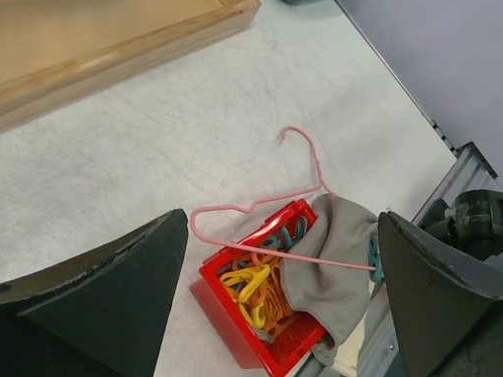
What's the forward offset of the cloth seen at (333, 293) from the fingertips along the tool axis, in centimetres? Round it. ~8cm
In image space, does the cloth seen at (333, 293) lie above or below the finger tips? Below
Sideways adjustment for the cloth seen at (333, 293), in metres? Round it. Right by 0.04m
